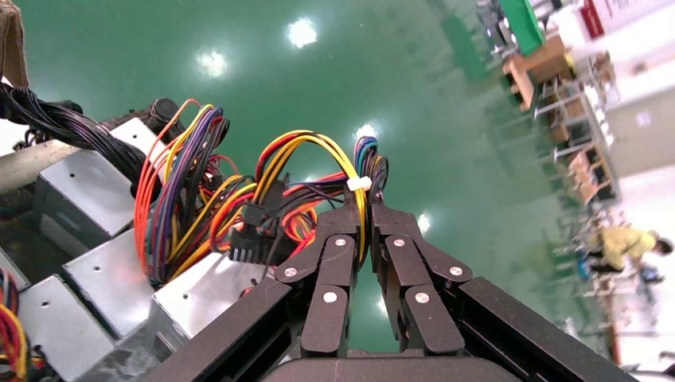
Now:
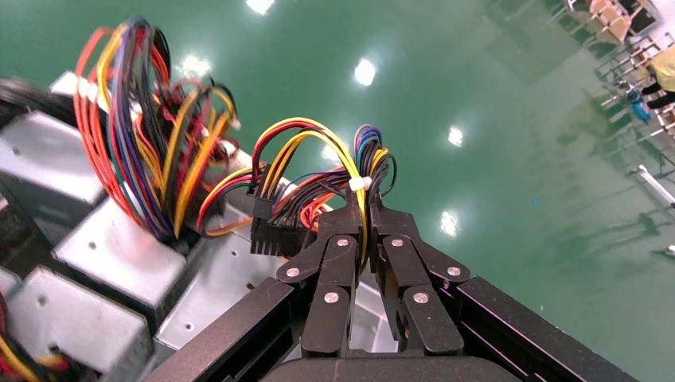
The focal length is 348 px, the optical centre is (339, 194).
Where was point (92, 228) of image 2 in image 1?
[102, 254]
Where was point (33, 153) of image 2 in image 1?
[81, 178]
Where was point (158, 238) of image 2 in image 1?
[149, 280]
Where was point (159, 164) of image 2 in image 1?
[181, 231]
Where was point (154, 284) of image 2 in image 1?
[131, 318]
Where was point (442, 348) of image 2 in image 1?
on the gripper
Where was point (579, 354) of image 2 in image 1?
on the gripper
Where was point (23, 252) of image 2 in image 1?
[16, 229]
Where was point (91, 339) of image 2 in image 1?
[65, 350]
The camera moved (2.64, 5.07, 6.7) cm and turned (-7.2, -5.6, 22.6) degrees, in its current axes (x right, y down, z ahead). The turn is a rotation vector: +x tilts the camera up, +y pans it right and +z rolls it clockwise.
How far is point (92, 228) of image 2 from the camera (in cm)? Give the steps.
Match in image 1: (102, 254)
Lens distortion: small
With the camera's turn undone = (102, 254) rotated by (7.2, 5.6, -22.6) degrees = (183, 282)
Shift in x = 183 - 92 = 91 px
Pixels from centre = 183 - 339 = -156 px
Depth = (focal length × move right - pixels from centre × move ahead) / shift = (348 × 2.64 - (-156) × 6.7) / 91 = (918.72 - (-1045.2)) / 91 = 1963.92 / 91 = 21.6 cm
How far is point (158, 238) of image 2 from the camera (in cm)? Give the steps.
Match in image 1: (149, 280)
Lens distortion: small
With the camera's turn undone = (149, 280) rotated by (7.2, 5.6, -22.6) degrees = (231, 288)
Shift in x = 231 - 158 = 73 px
Pixels from centre = 231 - 339 = -108 px
Depth = (focal length × move right - pixels from centre × move ahead) / shift = (348 × 2.64 - (-108) × 6.7) / 73 = (918.72 - (-723.6)) / 73 = 1642.32 / 73 = 22.5 cm
